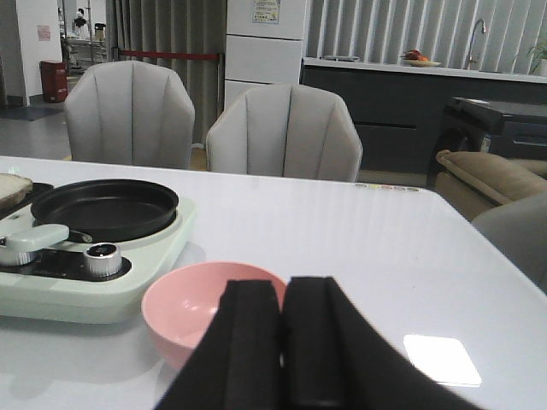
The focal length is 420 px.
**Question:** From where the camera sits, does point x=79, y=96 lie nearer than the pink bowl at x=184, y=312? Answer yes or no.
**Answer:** No.

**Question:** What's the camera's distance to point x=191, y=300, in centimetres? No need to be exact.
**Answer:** ~41 centimetres.

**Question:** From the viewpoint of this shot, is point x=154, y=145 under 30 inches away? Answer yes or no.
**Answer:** No.

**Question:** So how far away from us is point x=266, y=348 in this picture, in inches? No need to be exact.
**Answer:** ~3 inches.

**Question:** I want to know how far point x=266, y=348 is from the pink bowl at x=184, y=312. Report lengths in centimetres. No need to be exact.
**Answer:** ~34 centimetres.

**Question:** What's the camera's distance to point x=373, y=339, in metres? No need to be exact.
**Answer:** ~0.08 metres.

